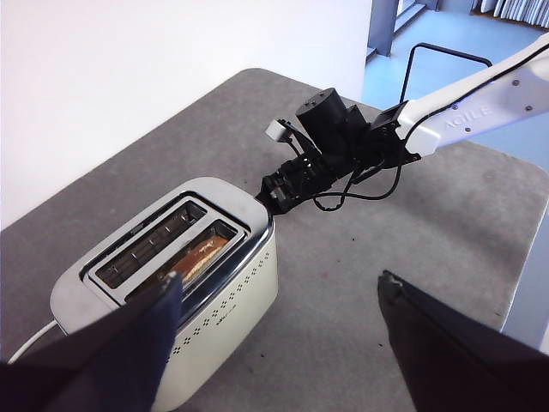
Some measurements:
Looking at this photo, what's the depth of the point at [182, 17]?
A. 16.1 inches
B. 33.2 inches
B.
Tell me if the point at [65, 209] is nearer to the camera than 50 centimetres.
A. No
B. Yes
A.
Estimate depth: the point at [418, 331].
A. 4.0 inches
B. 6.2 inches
A.
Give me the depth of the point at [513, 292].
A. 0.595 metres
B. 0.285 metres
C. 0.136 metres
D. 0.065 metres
A.
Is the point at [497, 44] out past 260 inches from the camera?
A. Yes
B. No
B.
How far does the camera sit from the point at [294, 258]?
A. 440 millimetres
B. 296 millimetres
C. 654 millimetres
C.
